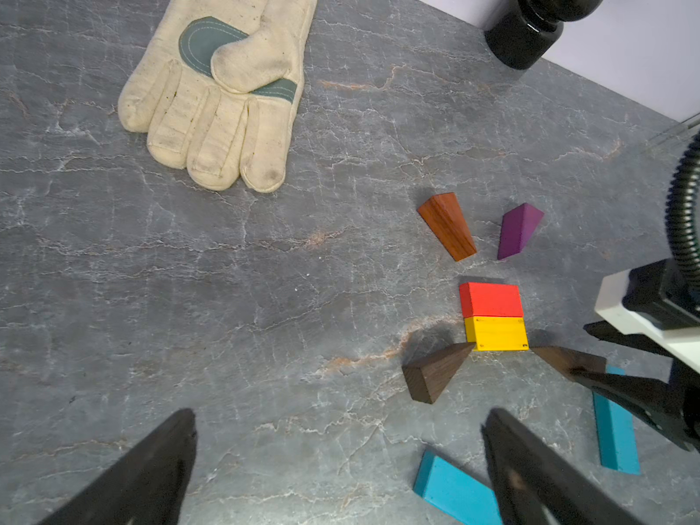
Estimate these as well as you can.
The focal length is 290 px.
Guess how far the surface at (x=676, y=423) is from the lens. In cm, please.
21.7
Which has the larger distance to the camera, the surface at (x=118, y=393) or the surface at (x=382, y=159)?
surface at (x=382, y=159)
From this vantage point, how far off is the surface at (x=78, y=146) (cm)?
21.3
depth of the surface at (x=455, y=438)
In cm, please.
25.6
